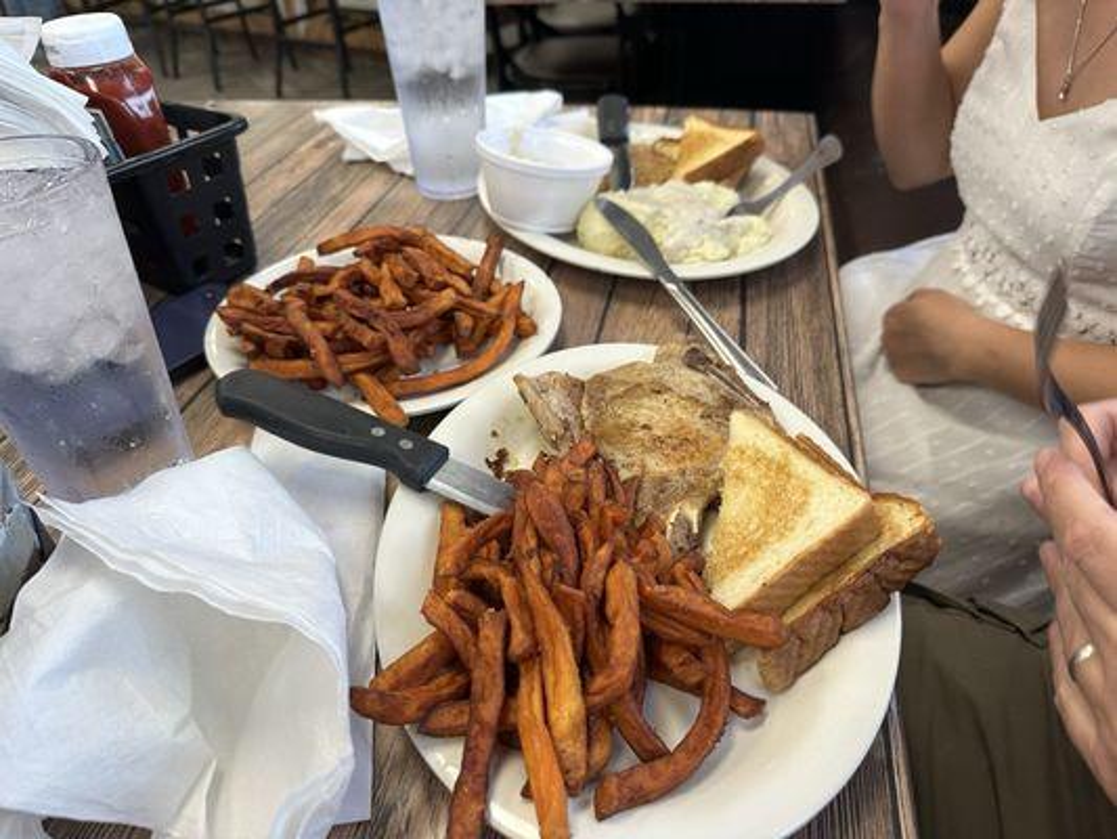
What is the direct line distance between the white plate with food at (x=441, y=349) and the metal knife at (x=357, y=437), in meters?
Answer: 0.131 meters
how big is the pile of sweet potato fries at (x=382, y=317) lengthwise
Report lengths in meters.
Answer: 0.172 meters
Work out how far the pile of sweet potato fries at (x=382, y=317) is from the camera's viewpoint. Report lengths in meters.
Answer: 0.597 meters
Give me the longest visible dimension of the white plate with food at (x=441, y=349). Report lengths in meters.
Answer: 0.214 meters
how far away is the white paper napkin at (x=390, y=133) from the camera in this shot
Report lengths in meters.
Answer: 0.923 meters
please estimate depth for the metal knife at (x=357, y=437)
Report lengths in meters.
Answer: 0.514 meters
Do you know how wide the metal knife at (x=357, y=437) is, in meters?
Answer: 0.024 meters
